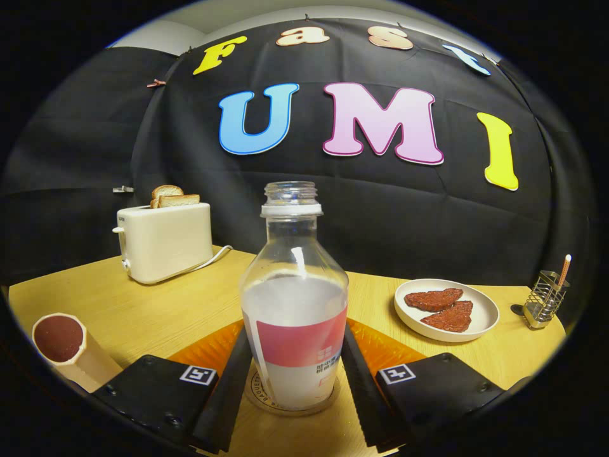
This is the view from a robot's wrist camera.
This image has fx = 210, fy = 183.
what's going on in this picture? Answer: a gripper is positioned around a clear bottle with a pink label on a table, with a toaster holding bread, a plate of reddish-brown food and colorful letters on a black backdrop behind it.
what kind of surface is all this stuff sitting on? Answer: it's sitting on a light wooden table.
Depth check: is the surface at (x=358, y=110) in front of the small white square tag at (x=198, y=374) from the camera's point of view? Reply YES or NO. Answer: NO
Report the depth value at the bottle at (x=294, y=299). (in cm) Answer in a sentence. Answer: The photo places the bottle at (x=294, y=299) at a depth of 9.0cm.
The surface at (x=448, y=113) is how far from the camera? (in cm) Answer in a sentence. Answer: The range from the camera to the surface at (x=448, y=113) is 41.6cm.
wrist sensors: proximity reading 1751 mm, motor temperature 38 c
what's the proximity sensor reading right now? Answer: the proximity sensor reads 1751 mm.
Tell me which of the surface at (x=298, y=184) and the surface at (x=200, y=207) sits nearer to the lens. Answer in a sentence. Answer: Of the surface at (x=298, y=184) and the surface at (x=200, y=207), the one in front from the camera's view is the surface at (x=298, y=184).
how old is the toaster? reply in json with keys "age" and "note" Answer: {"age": null, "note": "can't tell the toaster's age from a photo"}
